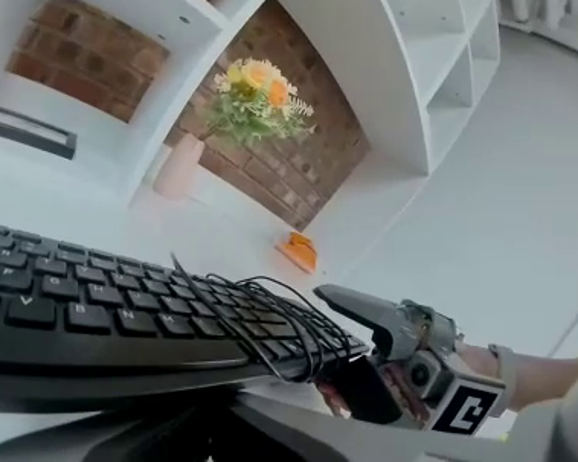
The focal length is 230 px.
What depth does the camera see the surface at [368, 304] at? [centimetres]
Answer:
Approx. 21.2 centimetres.
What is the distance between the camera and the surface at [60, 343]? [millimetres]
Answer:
Approx. 41 millimetres.
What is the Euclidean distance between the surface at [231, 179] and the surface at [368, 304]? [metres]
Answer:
Approx. 0.604 metres.
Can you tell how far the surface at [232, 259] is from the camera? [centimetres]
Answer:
Approx. 38.3 centimetres.
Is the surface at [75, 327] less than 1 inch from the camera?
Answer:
No.
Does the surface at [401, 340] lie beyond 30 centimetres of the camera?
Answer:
No.
